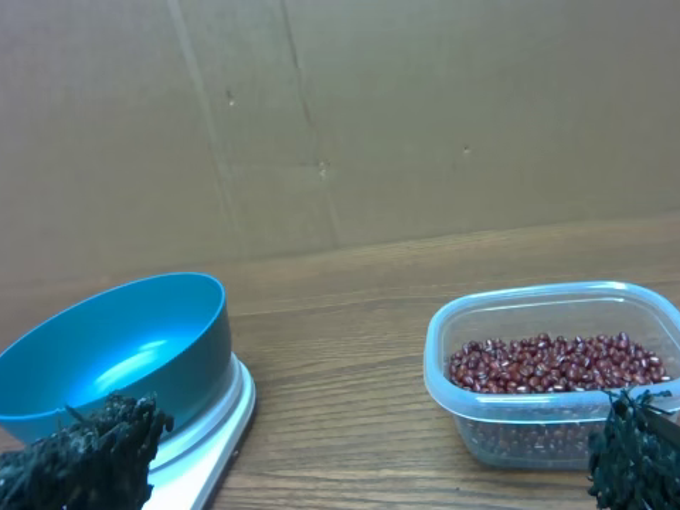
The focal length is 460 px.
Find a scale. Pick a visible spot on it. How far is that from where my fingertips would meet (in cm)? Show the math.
Where the fingertips would meet: pixel (381, 421), depth ~ 9.5 cm
Scale: pixel (196, 452), depth ~ 31.9 cm
Forward = object depth - fingertip depth = 31.9 - 9.5 = 22.4 cm
Right of the fingertips ~ -13.0 cm
Down from the fingertips ~ 10.5 cm
Total distance = sqrt(forward**2 + right**2 + down**2) = sqrt(22.4**2 + (-13.0)**2 + 10.5**2) = 27.9 cm
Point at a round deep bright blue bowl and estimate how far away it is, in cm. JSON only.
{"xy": [136, 342], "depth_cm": 40.9}
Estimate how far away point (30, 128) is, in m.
0.65
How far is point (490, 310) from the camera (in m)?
0.34
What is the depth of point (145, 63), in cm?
59.0
